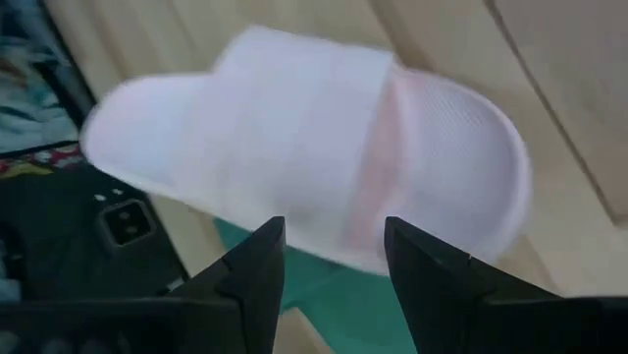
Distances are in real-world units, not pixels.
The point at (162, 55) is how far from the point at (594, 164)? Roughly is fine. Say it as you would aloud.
Three hundred eleven millimetres.
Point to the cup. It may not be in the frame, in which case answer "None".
None
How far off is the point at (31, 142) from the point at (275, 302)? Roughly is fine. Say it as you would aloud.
Two thousand six hundred sixty-seven millimetres.
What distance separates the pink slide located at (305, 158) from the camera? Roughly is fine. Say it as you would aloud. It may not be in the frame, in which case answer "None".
One hundred twenty-seven millimetres.
